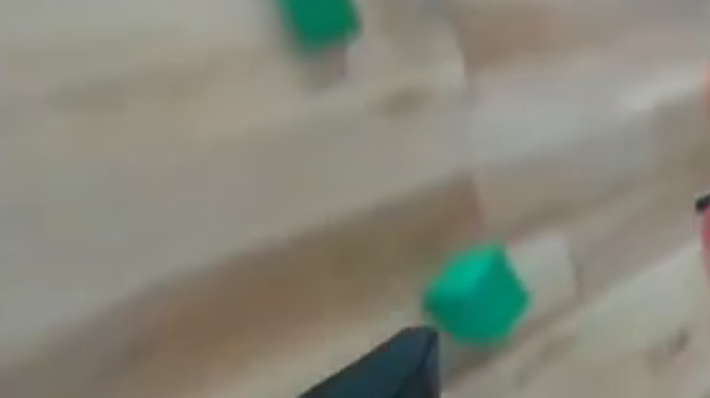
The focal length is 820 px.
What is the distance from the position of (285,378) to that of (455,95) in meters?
0.16

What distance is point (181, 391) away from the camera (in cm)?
30.0

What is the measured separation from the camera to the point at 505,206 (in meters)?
0.40

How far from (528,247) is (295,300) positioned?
13.4 cm

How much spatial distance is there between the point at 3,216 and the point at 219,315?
75mm

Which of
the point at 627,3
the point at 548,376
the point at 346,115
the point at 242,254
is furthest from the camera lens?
the point at 627,3

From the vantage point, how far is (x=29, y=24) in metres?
0.29

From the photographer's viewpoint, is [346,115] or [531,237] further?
[531,237]

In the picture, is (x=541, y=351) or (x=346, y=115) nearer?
(x=346, y=115)

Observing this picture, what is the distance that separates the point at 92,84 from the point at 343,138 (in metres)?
0.10

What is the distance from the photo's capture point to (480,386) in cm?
37.4

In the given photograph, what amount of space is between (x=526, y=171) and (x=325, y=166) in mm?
119

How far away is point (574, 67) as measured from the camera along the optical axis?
0.45 metres

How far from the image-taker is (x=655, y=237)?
469 mm

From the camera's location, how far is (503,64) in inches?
16.48

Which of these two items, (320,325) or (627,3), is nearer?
(320,325)

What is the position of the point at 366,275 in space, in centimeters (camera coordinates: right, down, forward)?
(0.6, 3.2, 35.1)

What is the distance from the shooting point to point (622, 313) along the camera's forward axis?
0.44 m

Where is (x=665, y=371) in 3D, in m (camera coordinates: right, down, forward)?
(0.181, 0.102, 0.455)

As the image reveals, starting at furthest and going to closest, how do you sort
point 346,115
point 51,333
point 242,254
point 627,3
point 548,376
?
point 627,3
point 548,376
point 346,115
point 242,254
point 51,333

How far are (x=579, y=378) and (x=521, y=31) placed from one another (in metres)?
0.19

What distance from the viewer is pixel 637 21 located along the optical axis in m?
0.49

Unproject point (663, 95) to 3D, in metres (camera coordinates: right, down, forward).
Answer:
(0.195, -0.067, 0.499)
